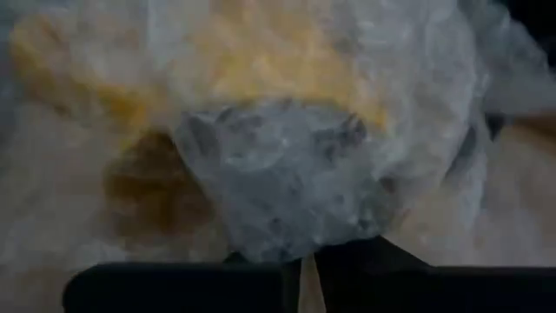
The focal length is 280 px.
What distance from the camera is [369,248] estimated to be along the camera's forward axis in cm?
6.4

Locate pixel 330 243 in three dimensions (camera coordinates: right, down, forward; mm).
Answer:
(14, 22, 73)

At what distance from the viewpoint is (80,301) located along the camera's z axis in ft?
0.118

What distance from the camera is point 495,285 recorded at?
0.112 feet

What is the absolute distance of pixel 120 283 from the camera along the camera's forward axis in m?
0.035

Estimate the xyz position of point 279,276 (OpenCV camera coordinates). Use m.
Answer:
(0.000, 0.014, 0.034)

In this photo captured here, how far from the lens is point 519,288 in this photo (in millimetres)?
34

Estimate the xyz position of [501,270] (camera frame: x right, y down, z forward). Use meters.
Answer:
(0.027, 0.014, 0.034)

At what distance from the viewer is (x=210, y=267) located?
0.035 m

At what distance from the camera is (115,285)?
35 millimetres

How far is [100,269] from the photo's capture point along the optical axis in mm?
35

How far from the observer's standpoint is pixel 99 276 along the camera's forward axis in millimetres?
35
